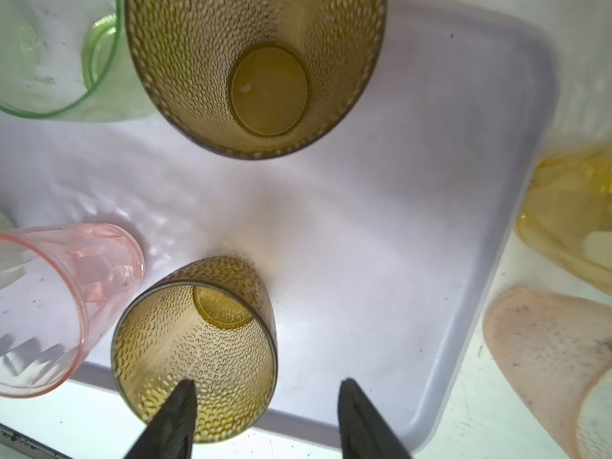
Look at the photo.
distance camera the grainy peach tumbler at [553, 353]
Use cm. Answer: 16.0
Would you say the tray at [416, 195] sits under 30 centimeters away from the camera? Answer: yes
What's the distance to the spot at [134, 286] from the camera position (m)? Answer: 0.173
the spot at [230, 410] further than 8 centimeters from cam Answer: yes
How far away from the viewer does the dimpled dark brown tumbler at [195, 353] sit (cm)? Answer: 16.9
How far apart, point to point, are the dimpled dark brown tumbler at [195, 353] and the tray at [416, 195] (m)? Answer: 0.163
